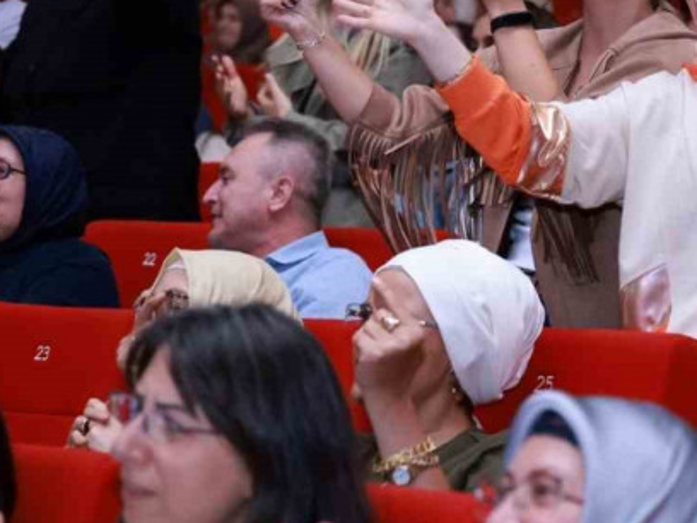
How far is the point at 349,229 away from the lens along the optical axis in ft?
13.7

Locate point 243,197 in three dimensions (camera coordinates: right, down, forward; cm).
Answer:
(-19, -11, 377)

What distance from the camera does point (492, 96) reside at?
9.16 ft

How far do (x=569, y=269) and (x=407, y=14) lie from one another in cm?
53

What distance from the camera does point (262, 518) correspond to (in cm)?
206

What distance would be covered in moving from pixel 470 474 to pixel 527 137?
49cm

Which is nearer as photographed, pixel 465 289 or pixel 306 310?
pixel 465 289

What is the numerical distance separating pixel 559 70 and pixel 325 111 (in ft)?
4.05

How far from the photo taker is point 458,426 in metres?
2.69

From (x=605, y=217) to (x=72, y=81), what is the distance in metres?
1.50

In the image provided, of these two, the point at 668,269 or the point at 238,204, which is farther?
the point at 238,204

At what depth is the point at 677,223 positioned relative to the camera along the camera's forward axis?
2850mm

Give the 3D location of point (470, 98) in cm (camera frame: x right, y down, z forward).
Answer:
(16, -22, 280)

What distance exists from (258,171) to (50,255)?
0.45 m

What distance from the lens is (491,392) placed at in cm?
269

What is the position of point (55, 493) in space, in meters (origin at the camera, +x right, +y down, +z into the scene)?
(-0.34, 0.27, 2.48)

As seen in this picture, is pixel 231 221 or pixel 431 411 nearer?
pixel 431 411

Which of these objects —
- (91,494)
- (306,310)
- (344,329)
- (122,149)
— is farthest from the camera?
(122,149)

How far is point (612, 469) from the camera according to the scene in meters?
1.70

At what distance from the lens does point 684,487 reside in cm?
169

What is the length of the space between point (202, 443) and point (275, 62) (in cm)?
268

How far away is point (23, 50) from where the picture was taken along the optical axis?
4390 millimetres

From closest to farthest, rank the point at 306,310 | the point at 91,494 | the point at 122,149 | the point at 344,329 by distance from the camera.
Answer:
the point at 91,494 → the point at 344,329 → the point at 306,310 → the point at 122,149
